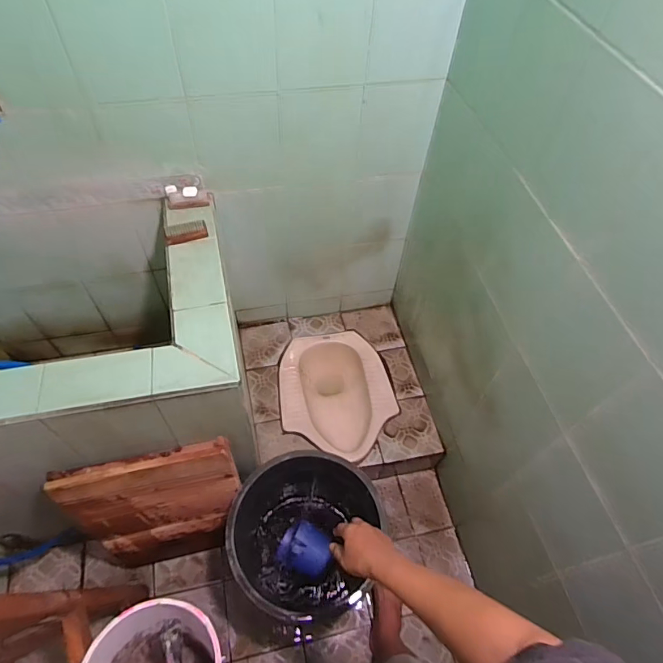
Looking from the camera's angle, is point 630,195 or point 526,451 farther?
point 526,451

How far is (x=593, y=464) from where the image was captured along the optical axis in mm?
812

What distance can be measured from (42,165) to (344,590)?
1415 mm

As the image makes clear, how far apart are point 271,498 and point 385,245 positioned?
0.890 m

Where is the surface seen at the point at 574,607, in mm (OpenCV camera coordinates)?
(497, 565, 928)

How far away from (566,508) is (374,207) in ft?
3.057

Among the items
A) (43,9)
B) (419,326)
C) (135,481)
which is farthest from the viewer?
(419,326)

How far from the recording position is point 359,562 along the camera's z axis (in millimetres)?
682

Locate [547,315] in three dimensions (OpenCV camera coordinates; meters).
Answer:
(0.411, -0.030, 0.873)

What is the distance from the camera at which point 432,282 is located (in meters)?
1.420

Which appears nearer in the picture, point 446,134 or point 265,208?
point 446,134

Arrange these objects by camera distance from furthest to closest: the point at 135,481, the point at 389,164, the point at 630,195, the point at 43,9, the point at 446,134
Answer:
the point at 389,164
the point at 446,134
the point at 135,481
the point at 43,9
the point at 630,195

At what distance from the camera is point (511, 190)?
3.018 ft

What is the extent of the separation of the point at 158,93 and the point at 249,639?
4.978 ft

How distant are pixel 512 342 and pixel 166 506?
36.85 inches

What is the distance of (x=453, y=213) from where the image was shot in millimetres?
1181

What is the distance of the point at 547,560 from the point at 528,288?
619 mm

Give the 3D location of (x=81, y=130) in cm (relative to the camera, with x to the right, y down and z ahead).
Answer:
(-56.5, -45.5, 102.9)

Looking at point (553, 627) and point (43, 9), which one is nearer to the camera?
point (43, 9)

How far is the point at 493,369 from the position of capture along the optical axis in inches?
43.63

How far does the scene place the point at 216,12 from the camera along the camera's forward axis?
2.962ft

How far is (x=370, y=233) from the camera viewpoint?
1.460 m

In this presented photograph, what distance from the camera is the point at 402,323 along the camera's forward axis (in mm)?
1745
